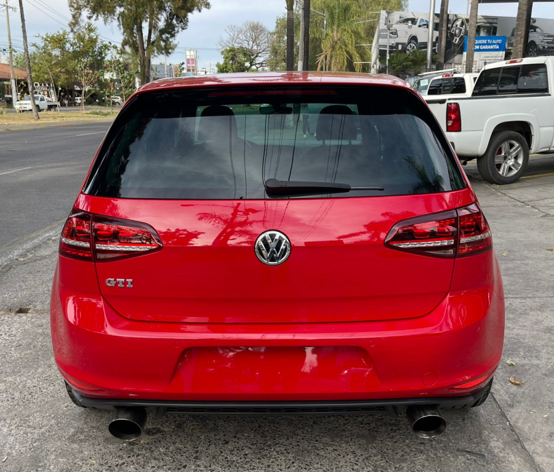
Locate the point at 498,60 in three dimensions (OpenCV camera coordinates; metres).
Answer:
(9.46, -7.53, 25.91)

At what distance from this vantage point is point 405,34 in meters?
55.3

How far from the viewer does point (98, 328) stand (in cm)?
239

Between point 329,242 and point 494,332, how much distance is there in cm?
85

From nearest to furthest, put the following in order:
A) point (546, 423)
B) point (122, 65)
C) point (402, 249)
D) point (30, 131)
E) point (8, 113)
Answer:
1. point (402, 249)
2. point (546, 423)
3. point (30, 131)
4. point (8, 113)
5. point (122, 65)

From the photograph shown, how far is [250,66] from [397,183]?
58792 millimetres

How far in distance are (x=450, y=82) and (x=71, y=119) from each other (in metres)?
31.9

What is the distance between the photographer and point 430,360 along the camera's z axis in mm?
2366

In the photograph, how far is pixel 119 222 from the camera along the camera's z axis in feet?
7.69

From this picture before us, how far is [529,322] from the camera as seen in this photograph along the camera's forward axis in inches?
171

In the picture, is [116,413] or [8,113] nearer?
[116,413]

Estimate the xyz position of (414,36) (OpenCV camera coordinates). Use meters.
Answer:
(12.68, -18.44, 55.76)

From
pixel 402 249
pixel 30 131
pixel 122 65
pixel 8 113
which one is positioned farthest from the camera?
pixel 122 65

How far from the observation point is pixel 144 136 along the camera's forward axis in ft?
8.37

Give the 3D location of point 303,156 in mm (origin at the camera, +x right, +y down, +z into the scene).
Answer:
(105, -321, 2420)

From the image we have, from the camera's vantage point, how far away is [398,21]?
5531 cm

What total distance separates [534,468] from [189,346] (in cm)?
166

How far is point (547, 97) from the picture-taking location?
10.3 metres

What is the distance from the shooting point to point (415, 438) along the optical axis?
2.99m

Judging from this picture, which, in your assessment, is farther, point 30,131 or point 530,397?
point 30,131

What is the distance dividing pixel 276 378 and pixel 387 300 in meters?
0.53

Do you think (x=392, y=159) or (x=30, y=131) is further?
(x=30, y=131)

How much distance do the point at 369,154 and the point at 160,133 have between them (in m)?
0.88
